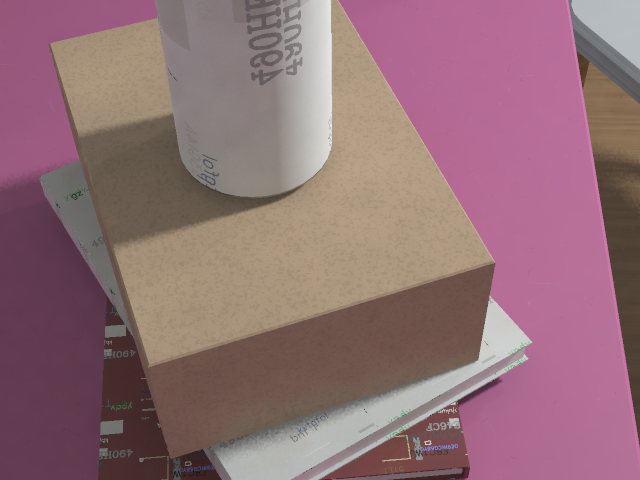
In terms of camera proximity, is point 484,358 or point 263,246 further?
point 484,358

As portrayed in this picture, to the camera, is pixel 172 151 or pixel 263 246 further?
pixel 172 151

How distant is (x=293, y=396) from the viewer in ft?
1.478

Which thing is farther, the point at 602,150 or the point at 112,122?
the point at 602,150

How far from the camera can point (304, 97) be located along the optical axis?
415 millimetres

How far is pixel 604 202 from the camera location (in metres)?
1.395

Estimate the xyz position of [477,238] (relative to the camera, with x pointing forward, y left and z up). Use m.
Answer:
(0.436, -0.064, 0.001)

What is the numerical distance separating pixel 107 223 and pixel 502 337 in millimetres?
184

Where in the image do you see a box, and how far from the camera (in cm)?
(277, 266), 42.8 cm

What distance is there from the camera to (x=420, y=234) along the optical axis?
438mm

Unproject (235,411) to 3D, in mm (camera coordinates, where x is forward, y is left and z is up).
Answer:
(443, 35, -70)

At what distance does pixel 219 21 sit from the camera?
37.7 cm

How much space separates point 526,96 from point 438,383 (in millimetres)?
224

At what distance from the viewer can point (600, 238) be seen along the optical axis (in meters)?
0.560

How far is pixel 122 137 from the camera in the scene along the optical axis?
0.476 m

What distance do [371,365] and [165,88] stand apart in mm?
159

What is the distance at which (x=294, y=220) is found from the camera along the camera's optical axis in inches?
17.47

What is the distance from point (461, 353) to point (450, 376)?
1.3cm
